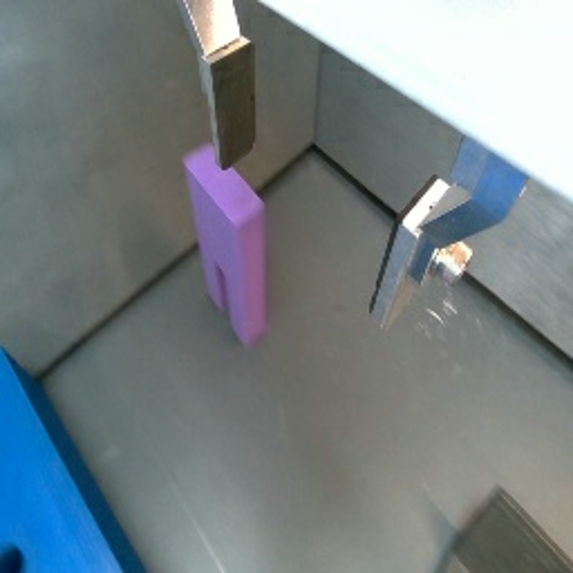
In the depth comparison of the spot at pixel 289,480 and the spot at pixel 504,173, the closer one is the spot at pixel 504,173.
Between the spot at pixel 110,491 and the spot at pixel 524,357, the one that comes first in depth is the spot at pixel 110,491.
From the look of it, the spot at pixel 352,421 is 0.244 metres from the camera.
Seen from the camera, the spot at pixel 285,198 lies at a depth of 0.341 metres.
The distance from the camera to the spot at pixel 520,245 is 0.273 metres.
The direct distance between the spot at pixel 504,173 and the spot at pixel 289,480 works out to 0.187 metres.
The vector from the spot at pixel 352,421 to the spot at pixel 524,357 has a length of 0.144 metres.
